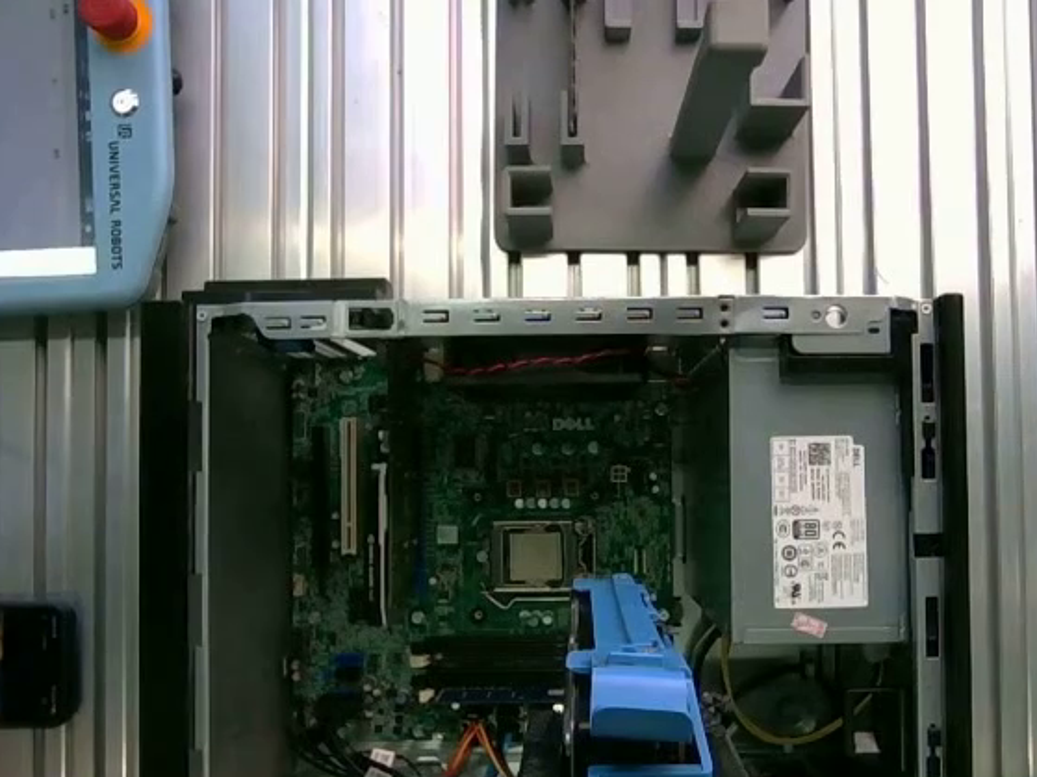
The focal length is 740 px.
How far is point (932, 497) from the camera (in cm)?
32.1
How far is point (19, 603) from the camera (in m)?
0.471
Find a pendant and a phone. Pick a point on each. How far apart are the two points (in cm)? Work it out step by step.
Pendant: at (73, 149), depth ≈ 45.6 cm
Phone: at (32, 662), depth ≈ 46.6 cm
Gap in the image plane ≈ 32.8 cm
Depth gap = 46.6 - 45.6 = 1.0 cm
Straight-line distance = √(gap in the image plane² + depth gap²) = √(32.8² + 1.0²) = 32.8 cm
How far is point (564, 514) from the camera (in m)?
0.468
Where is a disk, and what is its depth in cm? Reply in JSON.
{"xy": [633, 705], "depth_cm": 12.4}
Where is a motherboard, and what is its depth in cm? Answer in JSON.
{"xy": [518, 464], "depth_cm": 46.9}
